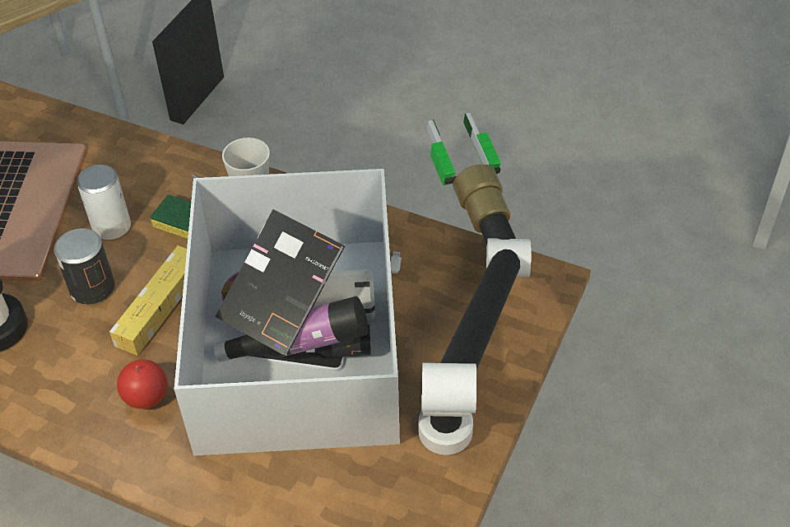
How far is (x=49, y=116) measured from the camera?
2098 mm

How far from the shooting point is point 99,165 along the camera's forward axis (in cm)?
183.2

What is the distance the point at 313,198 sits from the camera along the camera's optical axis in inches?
70.24

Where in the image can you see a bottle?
[311,334]

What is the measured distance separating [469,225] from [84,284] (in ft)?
4.380

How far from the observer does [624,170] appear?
3012 mm

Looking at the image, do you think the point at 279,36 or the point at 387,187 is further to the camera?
the point at 279,36

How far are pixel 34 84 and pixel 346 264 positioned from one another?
183.8cm

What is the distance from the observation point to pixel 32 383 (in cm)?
169.7

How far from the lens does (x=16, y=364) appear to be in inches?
67.76

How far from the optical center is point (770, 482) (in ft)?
7.822

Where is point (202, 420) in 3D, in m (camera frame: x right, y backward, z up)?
(-0.268, -1.540, -0.218)

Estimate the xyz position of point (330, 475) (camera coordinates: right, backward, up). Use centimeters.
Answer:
(-9.2, -158.4, -30.3)

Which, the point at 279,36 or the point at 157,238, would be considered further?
the point at 279,36

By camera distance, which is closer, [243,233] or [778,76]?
[243,233]

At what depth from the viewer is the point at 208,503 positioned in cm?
155.8

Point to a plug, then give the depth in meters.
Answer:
[395, 262], 1.834 meters

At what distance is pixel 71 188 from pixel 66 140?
13.9cm

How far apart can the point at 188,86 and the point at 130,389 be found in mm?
1662
